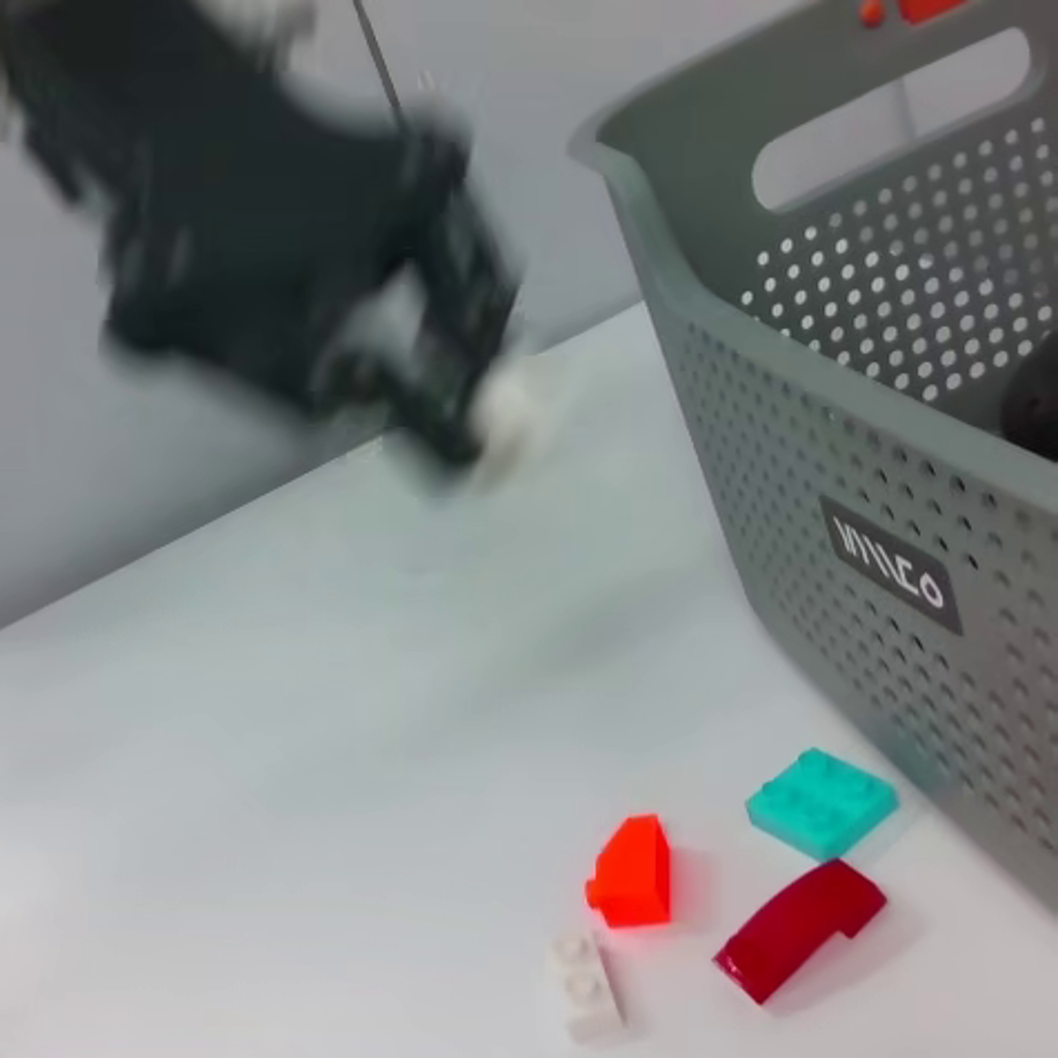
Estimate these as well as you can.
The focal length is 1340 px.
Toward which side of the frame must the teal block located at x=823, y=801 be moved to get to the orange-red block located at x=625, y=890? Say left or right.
left
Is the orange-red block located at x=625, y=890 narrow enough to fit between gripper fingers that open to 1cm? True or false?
false
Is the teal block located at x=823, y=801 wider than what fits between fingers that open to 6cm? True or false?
false
